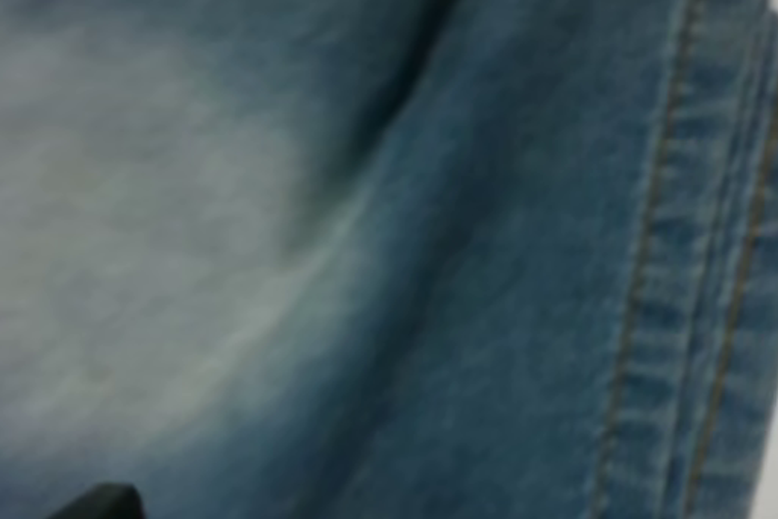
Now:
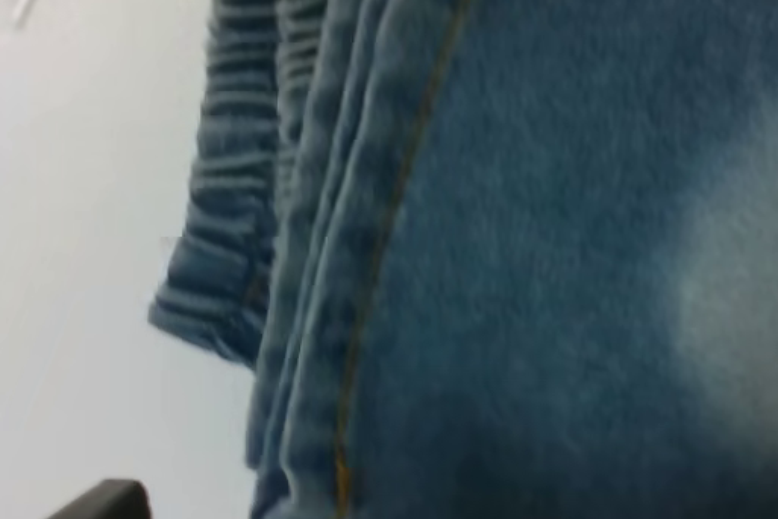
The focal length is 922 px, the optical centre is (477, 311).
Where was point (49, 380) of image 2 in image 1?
out of view
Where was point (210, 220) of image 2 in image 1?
out of view
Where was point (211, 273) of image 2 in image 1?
out of view
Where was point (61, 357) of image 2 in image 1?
out of view
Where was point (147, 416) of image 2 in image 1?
out of view
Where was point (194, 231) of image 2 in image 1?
out of view
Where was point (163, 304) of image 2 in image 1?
out of view
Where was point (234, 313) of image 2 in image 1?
out of view
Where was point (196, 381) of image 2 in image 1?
out of view
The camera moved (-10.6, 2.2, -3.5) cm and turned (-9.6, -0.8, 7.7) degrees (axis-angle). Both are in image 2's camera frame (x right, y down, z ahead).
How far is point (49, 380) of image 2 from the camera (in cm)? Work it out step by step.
Match in image 1: out of view, so can't triangulate
Depth by eye ≈ 24.4 cm
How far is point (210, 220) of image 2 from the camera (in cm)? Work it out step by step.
Match in image 1: out of view, so can't triangulate
Depth by eye ≈ 22.8 cm
